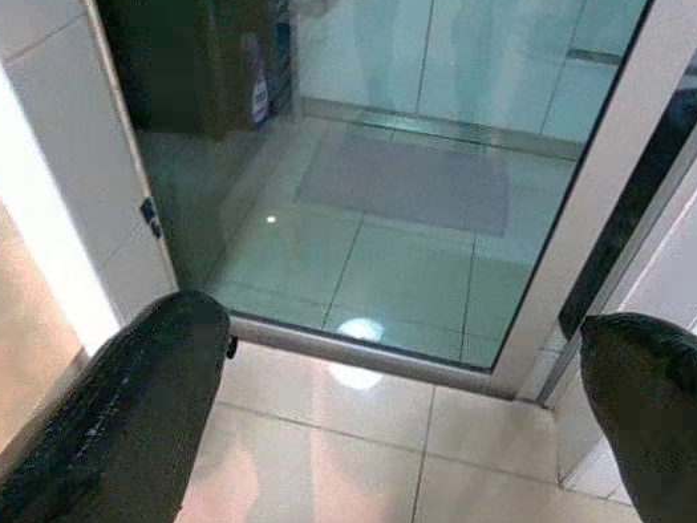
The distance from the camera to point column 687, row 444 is 73 mm.
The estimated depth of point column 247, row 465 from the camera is 816 mm.
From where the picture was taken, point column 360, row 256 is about 883 mm away.
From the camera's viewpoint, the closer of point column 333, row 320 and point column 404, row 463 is point column 404, row 463.
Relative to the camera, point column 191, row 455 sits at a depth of 81 mm.
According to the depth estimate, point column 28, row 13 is 548 mm from the camera.
